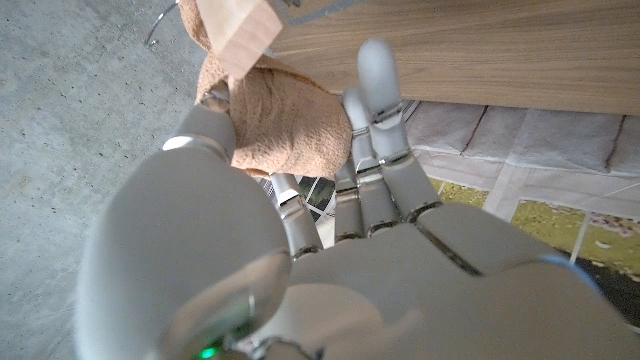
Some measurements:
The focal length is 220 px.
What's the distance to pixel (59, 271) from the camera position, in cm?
approx. 68.3 centimetres

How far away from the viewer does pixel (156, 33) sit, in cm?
approx. 65.6 centimetres

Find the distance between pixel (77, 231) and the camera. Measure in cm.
approx. 68.1 centimetres

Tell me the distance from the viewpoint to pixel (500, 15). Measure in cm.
approx. 34.3 centimetres

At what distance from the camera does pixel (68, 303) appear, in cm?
approx. 72.0 centimetres

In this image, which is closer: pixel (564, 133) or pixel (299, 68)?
pixel (564, 133)

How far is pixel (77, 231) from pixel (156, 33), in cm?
approx. 60.0 centimetres

